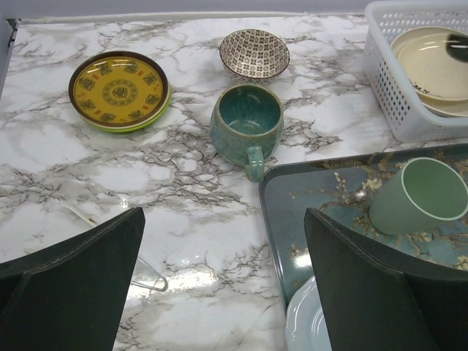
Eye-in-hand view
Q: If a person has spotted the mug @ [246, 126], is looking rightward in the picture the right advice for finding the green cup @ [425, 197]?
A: yes
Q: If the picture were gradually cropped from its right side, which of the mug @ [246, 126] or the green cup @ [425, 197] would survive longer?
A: the mug
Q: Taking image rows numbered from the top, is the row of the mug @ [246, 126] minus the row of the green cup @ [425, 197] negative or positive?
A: negative
